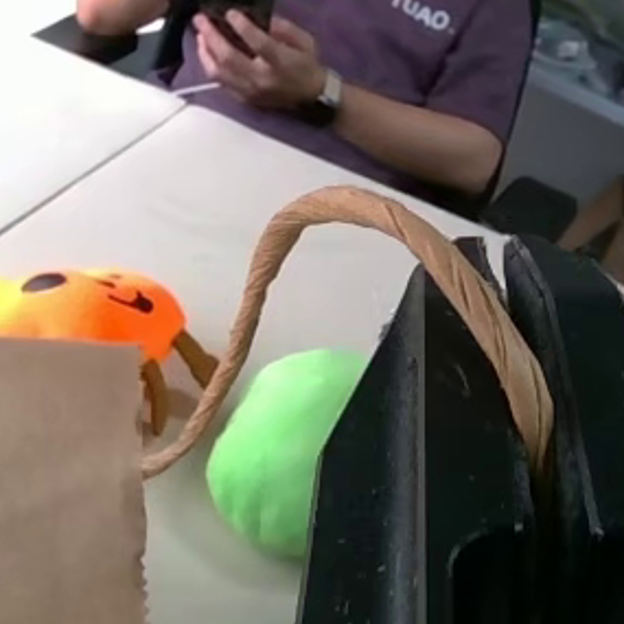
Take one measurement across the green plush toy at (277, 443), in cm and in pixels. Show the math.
Physical span ≈ 7.2 cm
Opposite edges: (247, 537), (306, 354)
Apparent span = √((306 − 247)² + (537 − 354)²) = 192 px
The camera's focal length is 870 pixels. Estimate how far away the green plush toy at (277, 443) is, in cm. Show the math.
Depth = focal length × physical span ÷ apparent span = 870 × 7.2 ÷ 192 = 32.6 cm
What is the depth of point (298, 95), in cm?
95.9
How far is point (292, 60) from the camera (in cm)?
91.9
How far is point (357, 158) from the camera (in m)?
1.013
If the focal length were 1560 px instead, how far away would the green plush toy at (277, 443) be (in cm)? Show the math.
Depth = focal length × physical span ÷ apparent span = 1560 × 7.2 ÷ 192 = 58.5 cm
